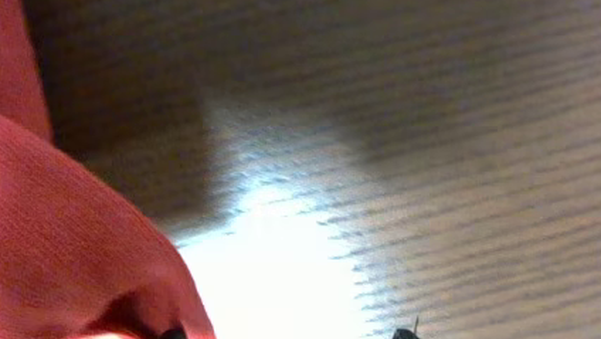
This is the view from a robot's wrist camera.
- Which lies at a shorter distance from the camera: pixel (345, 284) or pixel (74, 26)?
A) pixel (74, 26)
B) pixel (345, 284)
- A
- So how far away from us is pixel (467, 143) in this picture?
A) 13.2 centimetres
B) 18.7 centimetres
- A
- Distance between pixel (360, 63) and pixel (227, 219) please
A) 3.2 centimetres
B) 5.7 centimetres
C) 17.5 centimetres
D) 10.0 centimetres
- B
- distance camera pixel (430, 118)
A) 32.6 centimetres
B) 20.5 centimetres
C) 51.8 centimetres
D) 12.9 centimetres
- D
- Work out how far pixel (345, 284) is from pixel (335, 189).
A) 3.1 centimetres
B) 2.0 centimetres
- A
